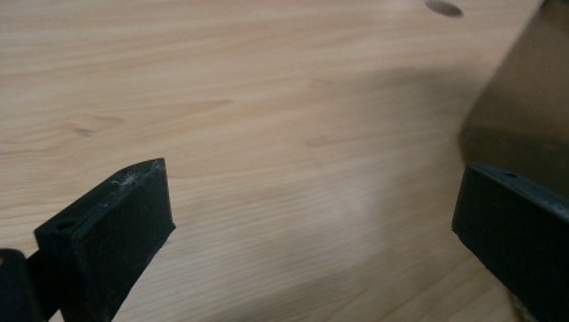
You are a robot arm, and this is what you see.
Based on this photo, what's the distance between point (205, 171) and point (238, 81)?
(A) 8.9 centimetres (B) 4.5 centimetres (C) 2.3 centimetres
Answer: A
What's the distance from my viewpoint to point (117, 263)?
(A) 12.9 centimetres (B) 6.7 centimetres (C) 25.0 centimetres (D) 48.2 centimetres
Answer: B
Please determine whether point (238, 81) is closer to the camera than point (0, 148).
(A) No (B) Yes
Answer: A
